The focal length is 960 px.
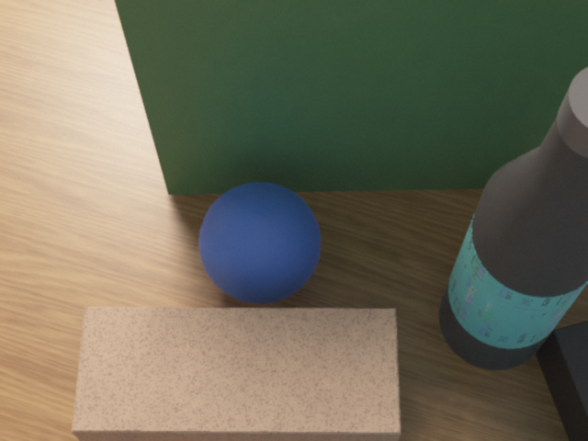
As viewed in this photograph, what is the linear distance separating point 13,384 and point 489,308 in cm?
26.2

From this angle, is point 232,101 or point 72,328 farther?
point 72,328

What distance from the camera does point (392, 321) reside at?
474 millimetres

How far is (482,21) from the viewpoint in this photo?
1.405ft

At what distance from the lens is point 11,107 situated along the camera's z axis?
60.4 cm

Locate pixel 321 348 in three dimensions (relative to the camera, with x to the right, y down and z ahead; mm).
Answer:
(13, 62, 469)

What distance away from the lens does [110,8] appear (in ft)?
2.087

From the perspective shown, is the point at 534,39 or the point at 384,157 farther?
the point at 384,157

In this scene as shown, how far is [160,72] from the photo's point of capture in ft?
1.508

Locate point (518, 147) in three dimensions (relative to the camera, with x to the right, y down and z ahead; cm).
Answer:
(12.4, -4.0, 53.3)

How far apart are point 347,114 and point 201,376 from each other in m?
0.152

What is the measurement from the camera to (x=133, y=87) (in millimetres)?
610

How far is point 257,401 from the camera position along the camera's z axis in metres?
0.458

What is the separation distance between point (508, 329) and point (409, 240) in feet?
0.362

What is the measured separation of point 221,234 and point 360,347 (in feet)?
0.309

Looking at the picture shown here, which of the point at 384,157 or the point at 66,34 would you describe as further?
the point at 66,34

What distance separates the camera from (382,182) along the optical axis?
56.8cm

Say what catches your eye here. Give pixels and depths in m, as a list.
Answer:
- ball [259, 243]: 0.494 m
